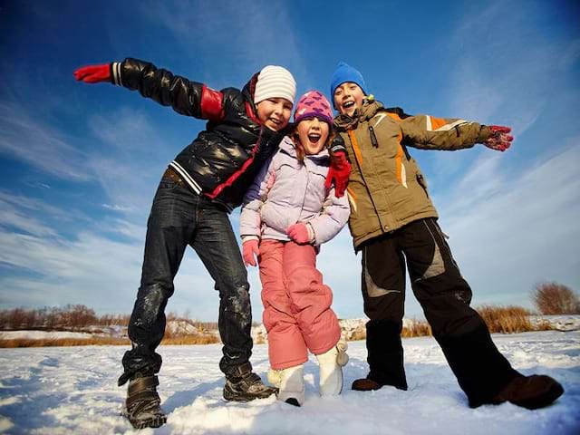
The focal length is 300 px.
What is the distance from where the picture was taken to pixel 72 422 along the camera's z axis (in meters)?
1.57

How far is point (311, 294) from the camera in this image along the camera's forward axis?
2.03 metres

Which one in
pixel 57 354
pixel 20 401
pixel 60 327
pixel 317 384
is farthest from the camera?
pixel 60 327

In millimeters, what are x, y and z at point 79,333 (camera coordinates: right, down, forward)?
(-10047, 5510, 14180)

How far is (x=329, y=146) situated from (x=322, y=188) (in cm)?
33

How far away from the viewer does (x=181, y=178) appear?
2.18 metres

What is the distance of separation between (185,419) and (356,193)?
1.86 m

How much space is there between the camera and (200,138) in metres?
2.30

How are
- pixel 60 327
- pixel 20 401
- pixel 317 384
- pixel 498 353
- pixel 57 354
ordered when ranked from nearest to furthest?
1. pixel 498 353
2. pixel 20 401
3. pixel 317 384
4. pixel 57 354
5. pixel 60 327

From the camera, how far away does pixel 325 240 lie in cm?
225

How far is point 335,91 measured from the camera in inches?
113

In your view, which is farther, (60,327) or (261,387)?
(60,327)

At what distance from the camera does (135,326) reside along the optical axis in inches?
69.5

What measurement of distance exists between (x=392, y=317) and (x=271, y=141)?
1.61 metres

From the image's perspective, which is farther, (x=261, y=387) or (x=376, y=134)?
(x=376, y=134)

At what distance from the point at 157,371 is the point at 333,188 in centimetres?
176

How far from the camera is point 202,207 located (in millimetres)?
2211

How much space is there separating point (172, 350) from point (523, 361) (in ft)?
24.1

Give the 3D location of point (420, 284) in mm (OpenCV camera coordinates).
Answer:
(901, 458, 2045)

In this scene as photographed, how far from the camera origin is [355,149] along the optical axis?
2457mm

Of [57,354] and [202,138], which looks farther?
[57,354]

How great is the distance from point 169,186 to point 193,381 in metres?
2.02

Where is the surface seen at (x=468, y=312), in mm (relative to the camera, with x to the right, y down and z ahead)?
(1074, 571, 1793)
